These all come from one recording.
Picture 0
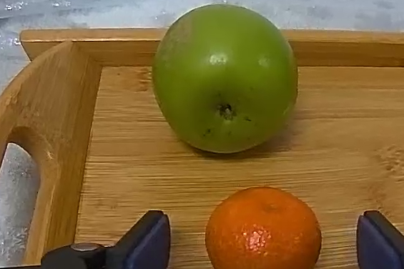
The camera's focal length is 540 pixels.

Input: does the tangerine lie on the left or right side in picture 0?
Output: Right.
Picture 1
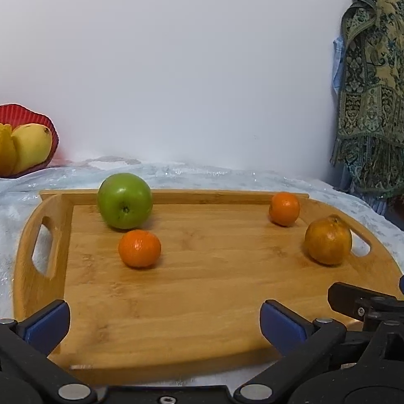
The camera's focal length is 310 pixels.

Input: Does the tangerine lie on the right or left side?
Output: Left.
